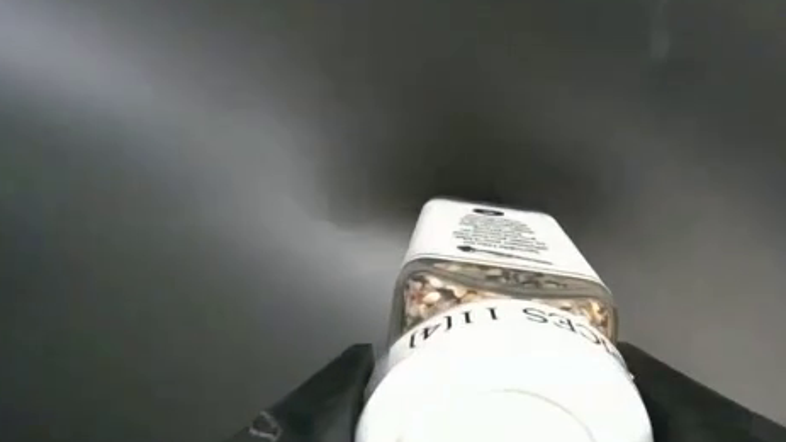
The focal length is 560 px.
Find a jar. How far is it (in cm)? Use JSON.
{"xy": [489, 250], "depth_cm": 11.4}
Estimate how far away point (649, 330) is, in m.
0.222
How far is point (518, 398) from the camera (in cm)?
7.9
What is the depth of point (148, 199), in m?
0.224
